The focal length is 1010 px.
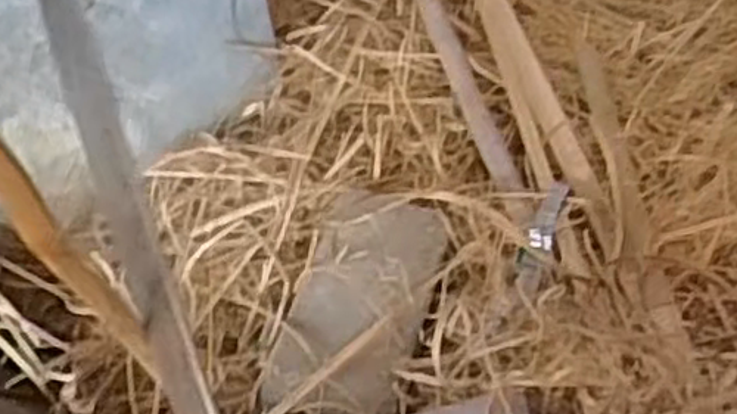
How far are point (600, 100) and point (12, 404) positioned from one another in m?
0.549

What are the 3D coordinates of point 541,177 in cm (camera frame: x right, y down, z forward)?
(14.6, -2.5, 84.7)

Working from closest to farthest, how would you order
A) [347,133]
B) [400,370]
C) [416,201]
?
[400,370] < [416,201] < [347,133]

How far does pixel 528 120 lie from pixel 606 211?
0.361ft

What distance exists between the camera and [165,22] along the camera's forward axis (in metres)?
0.855

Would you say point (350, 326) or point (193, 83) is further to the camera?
point (193, 83)

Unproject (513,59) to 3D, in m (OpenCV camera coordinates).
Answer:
(0.132, -0.134, 0.910)

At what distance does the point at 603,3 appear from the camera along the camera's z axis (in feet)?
3.287

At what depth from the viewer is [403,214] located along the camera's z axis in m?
0.869

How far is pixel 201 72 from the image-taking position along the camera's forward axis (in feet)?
2.976

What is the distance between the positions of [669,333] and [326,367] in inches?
10.26

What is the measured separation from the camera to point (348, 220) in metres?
0.844

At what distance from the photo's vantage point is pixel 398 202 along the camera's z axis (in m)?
0.834

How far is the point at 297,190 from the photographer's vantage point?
89.3cm

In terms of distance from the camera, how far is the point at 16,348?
765 millimetres

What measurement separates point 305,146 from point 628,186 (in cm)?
28.5

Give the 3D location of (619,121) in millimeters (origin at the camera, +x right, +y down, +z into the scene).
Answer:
(226, -77, 898)

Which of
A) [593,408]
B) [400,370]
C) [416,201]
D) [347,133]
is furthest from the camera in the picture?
[347,133]

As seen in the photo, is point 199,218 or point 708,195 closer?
point 708,195

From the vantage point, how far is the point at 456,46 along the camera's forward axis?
38.05 inches

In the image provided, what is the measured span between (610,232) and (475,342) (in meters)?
0.154

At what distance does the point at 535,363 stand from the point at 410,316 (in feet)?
0.447

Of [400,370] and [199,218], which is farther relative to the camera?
[199,218]
